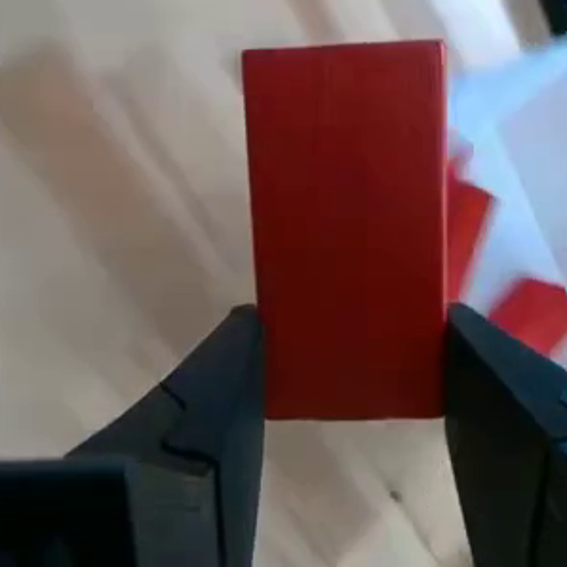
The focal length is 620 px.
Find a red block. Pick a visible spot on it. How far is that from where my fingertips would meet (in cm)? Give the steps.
Where the fingertips would meet: pixel (347, 329), depth ≈ 10.9 cm
Red block: pixel (345, 101), depth ≈ 9.1 cm
Forward = object depth - fingertip depth = 9.1 - 10.9 = -1.8 cm
Right of the fingertips ≈ -0.2 cm
Down from the fingertips ≈ -3.6 cm
Total distance = sqrt(forward^2 + right^2 + down^2) = sqrt((-1.8)^2 + (-0.2)^2 + (-3.6)^2) = 4.0 cm
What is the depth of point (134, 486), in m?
0.045
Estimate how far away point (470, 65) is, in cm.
33.4
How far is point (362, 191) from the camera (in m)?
0.093
